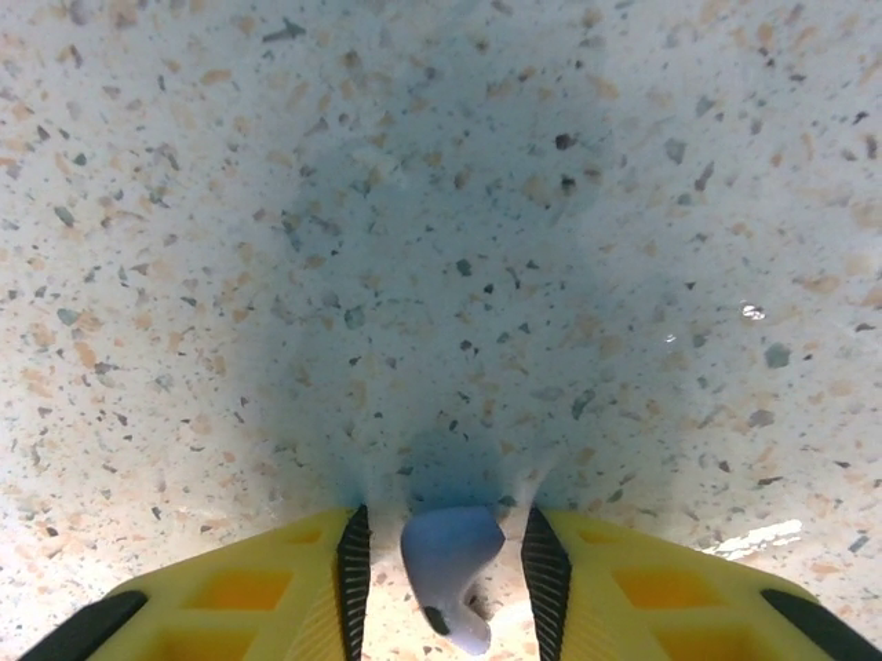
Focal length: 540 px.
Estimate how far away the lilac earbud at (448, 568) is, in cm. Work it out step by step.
Actual size ~ 2.2 cm
Edge pixels: (438, 633), (458, 507)
Size in pixels = sqrt((458 - 438)**2 + (633 - 507)**2) = 128 px
Distance from the camera = focal length * actual size / size in pixels = 540 * 2.2 / 128 = 9.3 cm
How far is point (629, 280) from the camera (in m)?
0.075
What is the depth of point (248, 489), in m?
0.092
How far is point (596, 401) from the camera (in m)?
0.082
